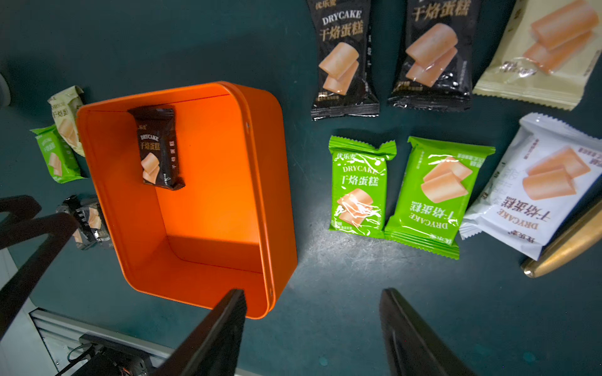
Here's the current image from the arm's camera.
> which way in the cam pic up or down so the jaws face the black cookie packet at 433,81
up
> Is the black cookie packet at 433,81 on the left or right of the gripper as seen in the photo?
right
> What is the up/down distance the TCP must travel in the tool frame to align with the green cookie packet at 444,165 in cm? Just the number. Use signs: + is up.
+3.3
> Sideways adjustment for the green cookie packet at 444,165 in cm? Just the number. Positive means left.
-9.4
